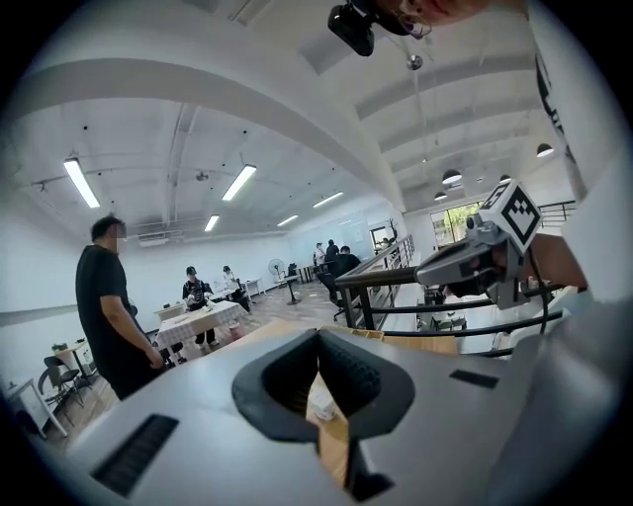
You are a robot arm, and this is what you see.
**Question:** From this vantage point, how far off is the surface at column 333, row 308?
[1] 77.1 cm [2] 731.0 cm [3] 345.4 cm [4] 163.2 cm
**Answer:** [3]

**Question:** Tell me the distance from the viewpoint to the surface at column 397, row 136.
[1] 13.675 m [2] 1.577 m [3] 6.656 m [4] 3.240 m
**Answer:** [4]

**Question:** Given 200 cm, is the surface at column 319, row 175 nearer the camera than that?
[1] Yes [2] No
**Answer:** [2]

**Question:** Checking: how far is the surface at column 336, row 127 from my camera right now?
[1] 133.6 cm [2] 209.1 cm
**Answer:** [1]

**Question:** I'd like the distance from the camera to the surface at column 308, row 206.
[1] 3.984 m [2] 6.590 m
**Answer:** [2]

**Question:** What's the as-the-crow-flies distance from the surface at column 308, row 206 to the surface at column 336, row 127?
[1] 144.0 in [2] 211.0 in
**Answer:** [2]

